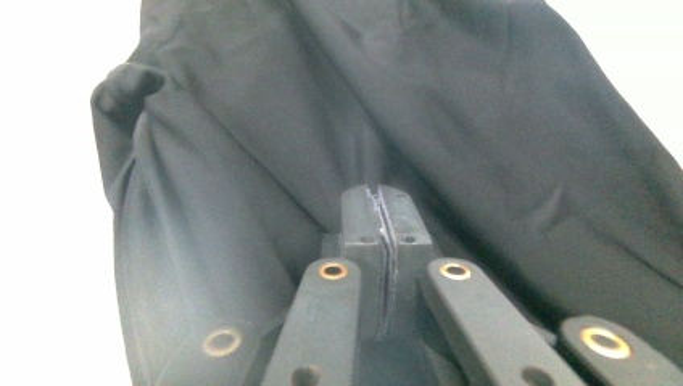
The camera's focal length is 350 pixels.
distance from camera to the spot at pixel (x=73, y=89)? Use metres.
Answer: about 0.163 metres
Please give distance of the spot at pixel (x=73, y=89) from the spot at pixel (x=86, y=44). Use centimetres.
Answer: about 3.2 centimetres
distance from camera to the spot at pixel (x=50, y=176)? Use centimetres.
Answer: about 14.0 centimetres
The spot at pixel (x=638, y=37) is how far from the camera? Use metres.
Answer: about 0.158 metres
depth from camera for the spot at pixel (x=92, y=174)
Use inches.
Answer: about 5.0 inches
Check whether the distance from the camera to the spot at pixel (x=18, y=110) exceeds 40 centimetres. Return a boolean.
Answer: false
